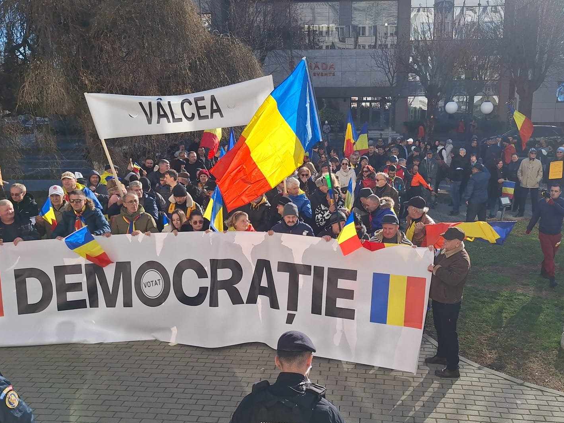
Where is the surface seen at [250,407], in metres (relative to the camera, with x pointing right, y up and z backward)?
(-0.16, -1.04, -2.87)

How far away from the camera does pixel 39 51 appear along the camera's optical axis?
15105mm

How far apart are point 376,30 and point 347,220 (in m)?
33.9

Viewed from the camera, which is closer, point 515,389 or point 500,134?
point 515,389

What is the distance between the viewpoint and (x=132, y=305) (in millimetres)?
6905

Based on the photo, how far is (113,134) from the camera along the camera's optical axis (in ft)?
25.5

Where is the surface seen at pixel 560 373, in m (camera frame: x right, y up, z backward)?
(3.25, -1.89, -6.10)

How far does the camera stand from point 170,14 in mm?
15508

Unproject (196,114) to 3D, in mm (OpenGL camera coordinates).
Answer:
(-1166, 1331, -7500)

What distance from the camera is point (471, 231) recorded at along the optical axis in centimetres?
629

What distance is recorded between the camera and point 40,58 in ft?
49.3

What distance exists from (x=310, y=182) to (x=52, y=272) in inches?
241

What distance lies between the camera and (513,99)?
3609cm

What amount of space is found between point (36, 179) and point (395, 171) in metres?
15.7

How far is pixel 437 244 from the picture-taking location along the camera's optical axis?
6040mm

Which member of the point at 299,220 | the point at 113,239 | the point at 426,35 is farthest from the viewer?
the point at 426,35

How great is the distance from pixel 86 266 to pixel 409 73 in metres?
30.4

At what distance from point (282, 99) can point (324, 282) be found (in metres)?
2.25

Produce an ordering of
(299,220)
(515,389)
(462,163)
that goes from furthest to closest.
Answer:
(462,163) → (299,220) → (515,389)

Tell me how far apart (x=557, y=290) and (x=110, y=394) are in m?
7.08

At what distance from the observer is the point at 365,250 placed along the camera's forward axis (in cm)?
613

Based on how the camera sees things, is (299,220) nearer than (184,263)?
No
